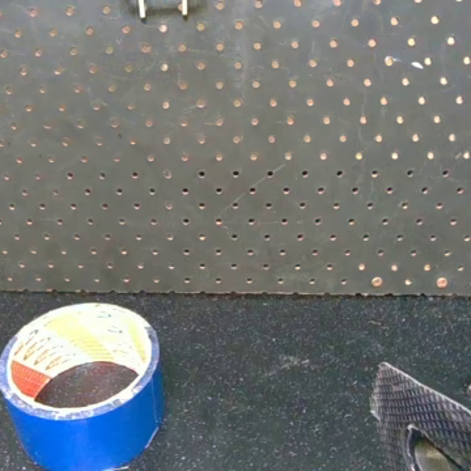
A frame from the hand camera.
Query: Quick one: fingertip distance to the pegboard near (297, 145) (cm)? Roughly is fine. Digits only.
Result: 25
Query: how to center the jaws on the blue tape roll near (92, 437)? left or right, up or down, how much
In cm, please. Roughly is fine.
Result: 5 left, 12 down
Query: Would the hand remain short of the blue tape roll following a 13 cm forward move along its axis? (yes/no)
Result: no
